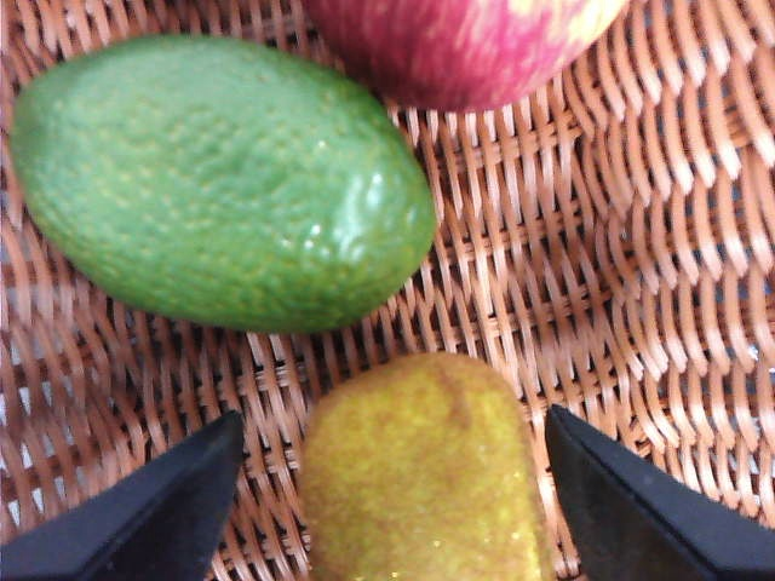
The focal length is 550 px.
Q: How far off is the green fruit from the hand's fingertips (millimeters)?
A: 64 mm
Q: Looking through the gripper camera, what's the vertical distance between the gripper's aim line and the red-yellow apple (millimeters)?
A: up by 78 mm
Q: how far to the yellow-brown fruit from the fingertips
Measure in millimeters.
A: 21 mm
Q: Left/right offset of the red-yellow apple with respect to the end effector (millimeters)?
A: right by 10 mm
